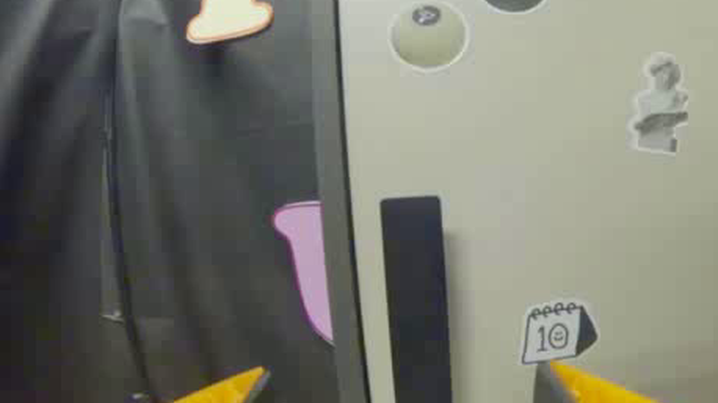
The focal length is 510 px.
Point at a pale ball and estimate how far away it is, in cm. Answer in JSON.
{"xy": [428, 35], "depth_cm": 29.4}
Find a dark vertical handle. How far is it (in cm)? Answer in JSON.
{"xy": [416, 315], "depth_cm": 27.1}
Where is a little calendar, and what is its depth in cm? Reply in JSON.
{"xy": [555, 334], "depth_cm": 26.6}
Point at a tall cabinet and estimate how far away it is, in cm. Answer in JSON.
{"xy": [604, 215], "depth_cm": 26.8}
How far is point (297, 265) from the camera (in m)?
0.897
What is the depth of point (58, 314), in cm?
80.8
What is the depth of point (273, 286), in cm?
91.2
